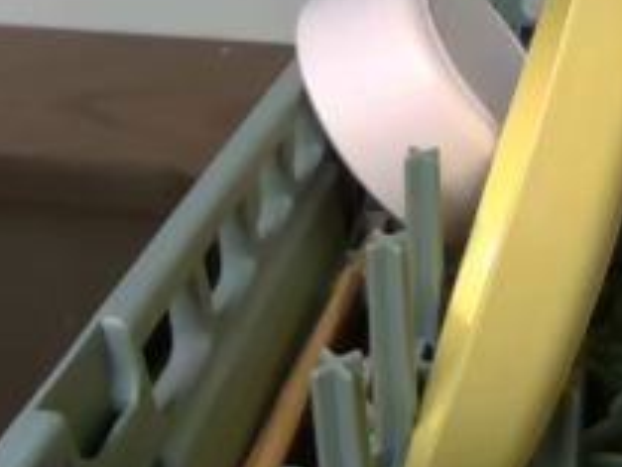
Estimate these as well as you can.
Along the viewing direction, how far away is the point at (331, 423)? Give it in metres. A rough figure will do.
I'd estimate 0.24m.
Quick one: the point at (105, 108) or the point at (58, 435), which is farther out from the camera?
The point at (105, 108), by depth.
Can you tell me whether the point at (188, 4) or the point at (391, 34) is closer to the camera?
The nearer one is the point at (391, 34).
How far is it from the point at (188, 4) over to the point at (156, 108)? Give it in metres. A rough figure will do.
Somewhere around 0.11m.
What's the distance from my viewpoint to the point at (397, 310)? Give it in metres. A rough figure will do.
About 0.28m.
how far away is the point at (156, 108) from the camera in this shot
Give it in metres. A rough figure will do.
About 0.58m.
